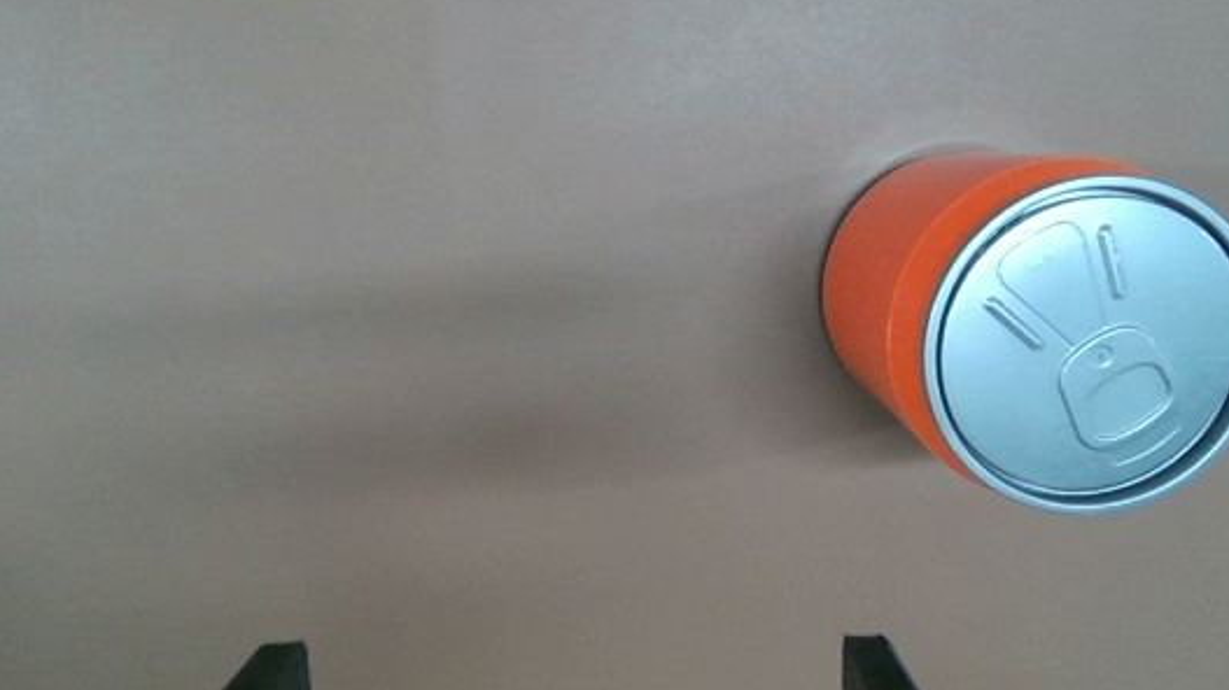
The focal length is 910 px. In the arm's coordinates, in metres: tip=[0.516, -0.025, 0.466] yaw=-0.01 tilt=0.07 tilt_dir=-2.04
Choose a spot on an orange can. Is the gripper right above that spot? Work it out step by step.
Orange can: at (1041, 332)
Spot straight below the gripper: (637, 285)
Gap right in the picture ≈ 0.196 m
Gap up in the picture ≈ 0.004 m
Picture right, in the arm's axes = (cos(yaw), sin(yaw)) = (cos(-0.01), sin(-0.01)) = (1.000, -0.010)
Picture up, in the arm's axes = (-sin(yaw), cos(yaw)) = (0.010, 1.000)
Move = gap right × picture right + gap up × picture up = 0.196 × (1.000, -0.010) + 0.004 × (0.010, 1.000) = (0.196, 0.002) m
Goal = tip + move = (0.516, -0.025) + (0.196, 0.002) = (0.712, -0.023) m
Distance to move = √(0.196² + 0.002²) = 0.196 m
Lined up (within 0.02 m)? 0.196 ≥ 0.02, so no
